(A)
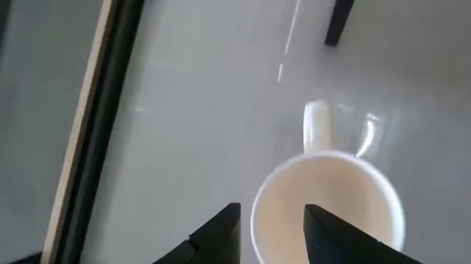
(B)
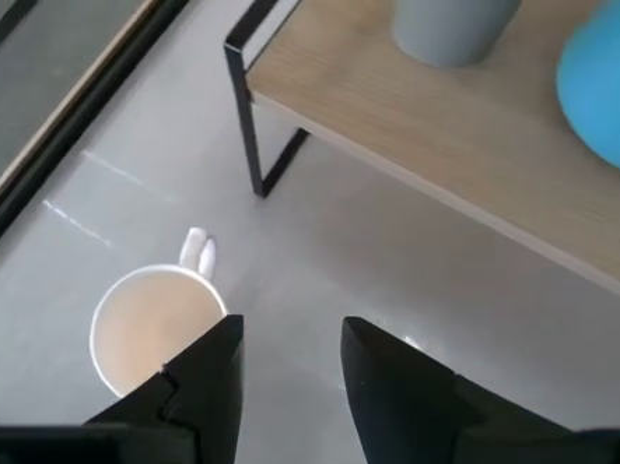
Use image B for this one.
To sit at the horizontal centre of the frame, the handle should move right.
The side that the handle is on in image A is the right.
